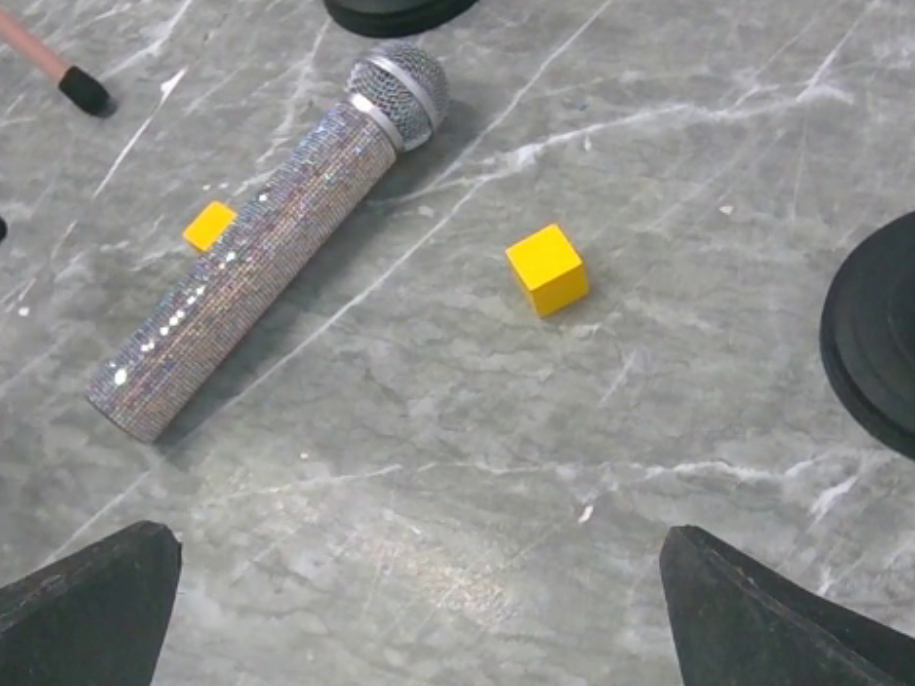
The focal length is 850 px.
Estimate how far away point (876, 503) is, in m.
0.31
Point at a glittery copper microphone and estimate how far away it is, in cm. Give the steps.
Location: (268, 246)
Endpoints: (117, 428), (431, 57)
Apparent size = √((431 − 117)² + (428 − 57)²) = 486 px
Physical size ≈ 22.5 cm
Distance from the camera = focal length × physical size / apparent size = 850 × 22.5 / 486 = 39.4 cm
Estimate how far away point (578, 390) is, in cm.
36.2
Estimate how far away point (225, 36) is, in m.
0.51
